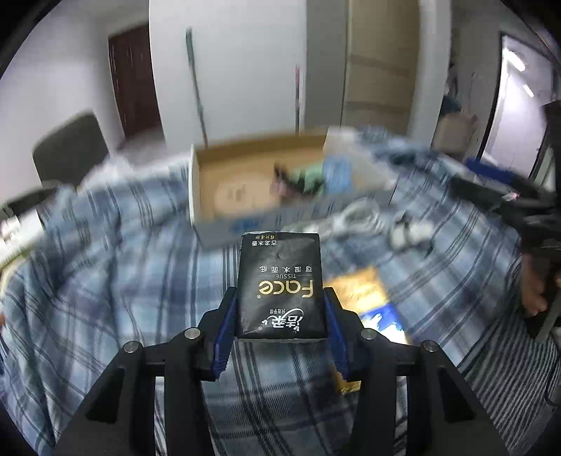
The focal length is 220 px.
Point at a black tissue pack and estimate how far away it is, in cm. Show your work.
Position in the image: (281, 304)
Edge pixels: (237, 286), (322, 286)
Size in the image = 322 - 237 = 85 px
Physical size: about 4.4 cm
Distance from the camera = focal length * physical size / size in the image = 220 * 4.4 / 85 = 11.4 cm
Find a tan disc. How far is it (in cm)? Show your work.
Position in the image: (246, 193)
Edge pixels: (214, 198), (269, 189)
Size in the image = sqrt((269 - 214)^2 + (198 - 189)^2) = 56 px
Physical size: about 6.7 cm
Distance from the camera = focal length * physical size / size in the image = 220 * 6.7 / 56 = 26.3 cm
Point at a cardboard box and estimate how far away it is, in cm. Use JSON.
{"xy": [213, 165], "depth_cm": 32.6}
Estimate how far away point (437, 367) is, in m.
0.048
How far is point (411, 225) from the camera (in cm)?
20.5
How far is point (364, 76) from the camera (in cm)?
78.7
